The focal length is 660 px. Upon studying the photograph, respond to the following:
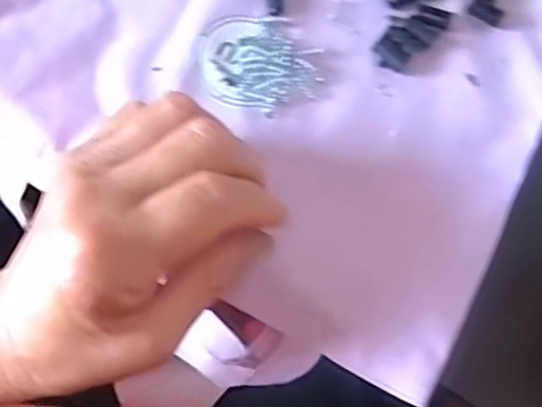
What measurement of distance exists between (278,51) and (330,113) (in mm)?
39

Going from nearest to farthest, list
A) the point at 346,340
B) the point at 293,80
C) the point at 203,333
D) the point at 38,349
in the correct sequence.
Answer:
the point at 38,349 → the point at 346,340 → the point at 293,80 → the point at 203,333

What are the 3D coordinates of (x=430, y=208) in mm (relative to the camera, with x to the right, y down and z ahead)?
(70, 2, 301)

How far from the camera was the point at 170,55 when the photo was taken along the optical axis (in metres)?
0.312

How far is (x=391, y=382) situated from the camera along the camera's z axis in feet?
0.918

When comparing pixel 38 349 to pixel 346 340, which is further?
pixel 346 340

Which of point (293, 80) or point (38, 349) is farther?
point (293, 80)

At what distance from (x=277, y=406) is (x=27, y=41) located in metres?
0.329

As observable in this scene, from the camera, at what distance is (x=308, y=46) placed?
32.1 cm

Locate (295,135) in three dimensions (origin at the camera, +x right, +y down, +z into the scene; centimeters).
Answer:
(1.1, -3.2, 30.7)

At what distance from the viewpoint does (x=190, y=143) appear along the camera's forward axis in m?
0.235

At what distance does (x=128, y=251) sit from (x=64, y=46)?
0.139m

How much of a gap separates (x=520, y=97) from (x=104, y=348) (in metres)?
0.223

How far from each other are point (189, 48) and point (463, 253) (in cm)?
15.5

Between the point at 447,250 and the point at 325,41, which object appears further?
the point at 325,41

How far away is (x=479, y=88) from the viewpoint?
32.5 cm

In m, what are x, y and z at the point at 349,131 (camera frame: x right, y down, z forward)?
(0.036, -0.033, 0.312)

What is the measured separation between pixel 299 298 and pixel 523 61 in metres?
0.161

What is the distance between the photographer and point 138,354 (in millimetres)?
231

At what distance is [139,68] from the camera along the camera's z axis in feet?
1.007

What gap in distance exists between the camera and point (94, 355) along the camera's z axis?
230 mm

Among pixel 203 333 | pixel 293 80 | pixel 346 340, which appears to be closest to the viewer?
pixel 346 340

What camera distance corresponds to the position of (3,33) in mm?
298
